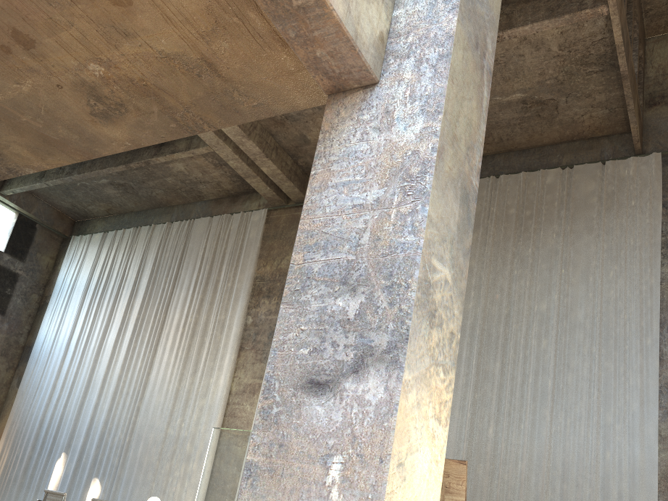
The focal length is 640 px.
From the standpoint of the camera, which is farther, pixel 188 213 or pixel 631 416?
pixel 188 213

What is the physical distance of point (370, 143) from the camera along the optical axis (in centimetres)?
338

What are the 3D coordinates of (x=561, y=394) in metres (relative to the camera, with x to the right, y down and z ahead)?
(3.83, 2.40, 10.54)

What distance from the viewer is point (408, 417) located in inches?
105

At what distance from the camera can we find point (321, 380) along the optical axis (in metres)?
2.83

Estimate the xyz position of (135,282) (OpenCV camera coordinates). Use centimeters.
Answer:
(-548, 88, 1753)

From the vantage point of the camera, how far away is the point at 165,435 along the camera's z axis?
1431 centimetres

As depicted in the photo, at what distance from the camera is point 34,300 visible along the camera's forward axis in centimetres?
1947

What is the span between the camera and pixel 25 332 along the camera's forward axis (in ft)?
62.6

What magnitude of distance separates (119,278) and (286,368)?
52.5ft

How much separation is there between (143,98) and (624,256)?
903 centimetres

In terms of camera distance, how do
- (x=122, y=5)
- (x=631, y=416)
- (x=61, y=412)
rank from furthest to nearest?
(x=61, y=412), (x=631, y=416), (x=122, y=5)

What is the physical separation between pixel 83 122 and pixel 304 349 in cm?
345

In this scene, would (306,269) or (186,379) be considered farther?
(186,379)

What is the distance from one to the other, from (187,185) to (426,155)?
14926 millimetres

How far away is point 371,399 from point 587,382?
8873mm

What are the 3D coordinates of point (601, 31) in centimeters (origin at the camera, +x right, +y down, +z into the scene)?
(422, -341, 1063)

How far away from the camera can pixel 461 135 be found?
346 centimetres

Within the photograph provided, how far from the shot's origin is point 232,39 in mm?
4245

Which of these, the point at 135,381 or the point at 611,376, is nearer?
the point at 611,376

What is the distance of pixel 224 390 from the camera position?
14127mm

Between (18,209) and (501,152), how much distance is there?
14.1 metres

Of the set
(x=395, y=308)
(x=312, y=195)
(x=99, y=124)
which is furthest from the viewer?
(x=99, y=124)
